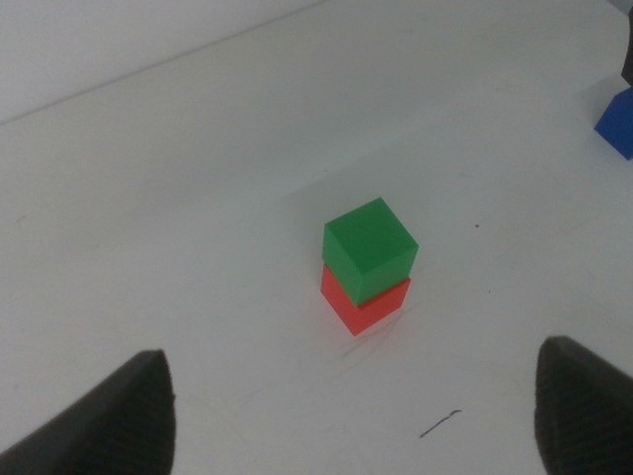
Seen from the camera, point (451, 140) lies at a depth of 615 mm.
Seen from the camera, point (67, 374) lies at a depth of 481 mm.
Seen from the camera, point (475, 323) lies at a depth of 502 mm.
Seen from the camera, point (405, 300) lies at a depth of 515 mm.
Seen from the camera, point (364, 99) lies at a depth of 649 mm.
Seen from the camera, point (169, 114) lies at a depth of 637 mm.
